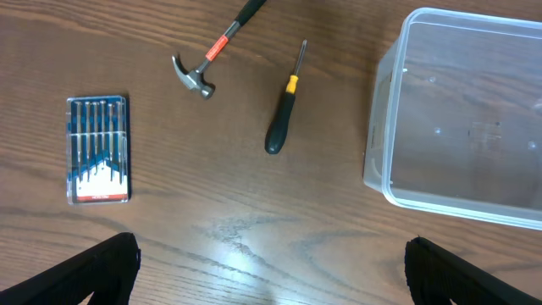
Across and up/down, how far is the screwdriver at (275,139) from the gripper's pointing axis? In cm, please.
0.3 centimeters right, then 6.0 centimeters down.
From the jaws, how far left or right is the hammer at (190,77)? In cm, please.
10.3 centimeters left.
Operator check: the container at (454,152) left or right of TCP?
Right.
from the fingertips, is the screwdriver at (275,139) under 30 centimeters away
Yes.
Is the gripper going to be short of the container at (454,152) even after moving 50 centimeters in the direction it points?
No.
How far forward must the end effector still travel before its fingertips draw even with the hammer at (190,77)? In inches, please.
Around 10.9 inches.
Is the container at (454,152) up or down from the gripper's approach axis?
Down.
